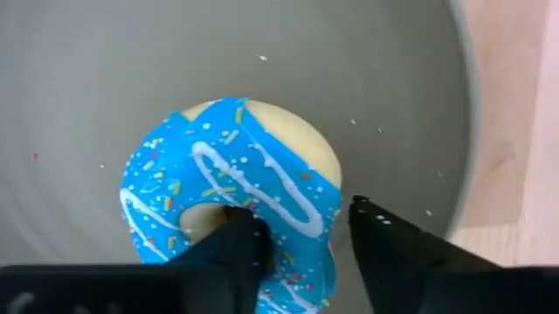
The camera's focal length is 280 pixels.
Tell me the distance between the camera and the blue sprinkled donut at (232, 188). I need it in mm. Format: JSON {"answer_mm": 82}
Roughly how far is pixel (526, 216) from the blue sprinkled donut at (232, 188) in the actual scene, in mm? Format: JSON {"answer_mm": 123}
Which would the camera see as farther away: pixel (295, 210) or pixel (32, 211)? Format: JSON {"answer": "pixel (32, 211)"}
Measure the straight-line distance from pixel (295, 210) to pixel (544, 229). I need it in mm. Format: JSON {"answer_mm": 113}
what depth is pixel (394, 196) at
I need it in mm. Format: JSON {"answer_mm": 107}
